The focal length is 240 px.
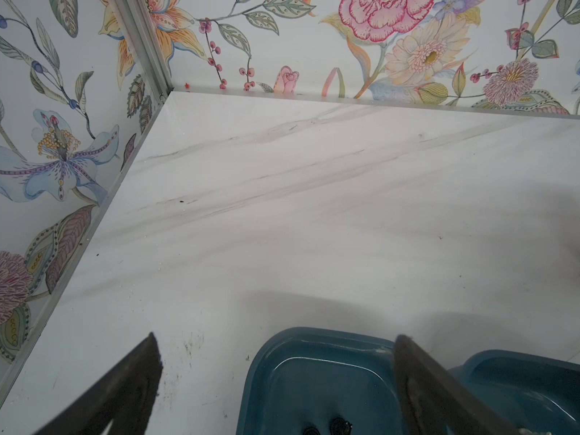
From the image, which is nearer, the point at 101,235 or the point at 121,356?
the point at 121,356

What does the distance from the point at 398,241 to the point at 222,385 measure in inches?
10.83

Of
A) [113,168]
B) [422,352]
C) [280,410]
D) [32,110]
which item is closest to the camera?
[422,352]

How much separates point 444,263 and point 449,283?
25 mm

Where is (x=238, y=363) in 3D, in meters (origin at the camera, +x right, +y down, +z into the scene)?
(-0.057, 0.148, 0.266)

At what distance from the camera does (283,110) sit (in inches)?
19.17

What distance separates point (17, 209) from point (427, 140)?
0.628m

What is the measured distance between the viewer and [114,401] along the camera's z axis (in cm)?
6.7

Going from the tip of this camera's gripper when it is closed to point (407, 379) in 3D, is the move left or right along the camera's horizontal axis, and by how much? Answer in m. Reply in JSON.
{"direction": "right", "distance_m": 0.046}

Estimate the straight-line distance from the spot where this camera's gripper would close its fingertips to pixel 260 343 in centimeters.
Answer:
20.3

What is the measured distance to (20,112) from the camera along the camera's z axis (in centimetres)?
27.4

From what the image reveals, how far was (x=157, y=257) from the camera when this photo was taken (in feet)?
1.051

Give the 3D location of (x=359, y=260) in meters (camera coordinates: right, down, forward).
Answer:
(0.091, 0.053, 0.334)

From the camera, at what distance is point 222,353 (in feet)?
0.886

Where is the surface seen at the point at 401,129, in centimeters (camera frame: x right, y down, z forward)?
(21.0, -15.6, 47.3)

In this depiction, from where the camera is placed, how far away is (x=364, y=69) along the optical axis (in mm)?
502

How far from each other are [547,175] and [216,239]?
1.784 ft

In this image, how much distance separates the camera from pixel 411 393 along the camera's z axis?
0.086 m

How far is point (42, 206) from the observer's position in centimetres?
31.3

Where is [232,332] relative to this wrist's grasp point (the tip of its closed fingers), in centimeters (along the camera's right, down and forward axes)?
(-6.1, 7.4, 18.6)

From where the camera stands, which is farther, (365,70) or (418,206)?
(365,70)

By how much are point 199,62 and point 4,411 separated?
1.861 ft

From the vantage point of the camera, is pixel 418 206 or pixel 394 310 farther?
pixel 418 206

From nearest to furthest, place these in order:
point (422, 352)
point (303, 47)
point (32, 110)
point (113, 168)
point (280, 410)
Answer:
1. point (422, 352)
2. point (280, 410)
3. point (32, 110)
4. point (113, 168)
5. point (303, 47)

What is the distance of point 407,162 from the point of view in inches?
16.96

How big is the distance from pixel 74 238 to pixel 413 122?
0.625 metres

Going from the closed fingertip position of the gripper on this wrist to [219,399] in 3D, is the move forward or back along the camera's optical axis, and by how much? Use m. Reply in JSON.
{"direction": "forward", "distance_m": 0.154}
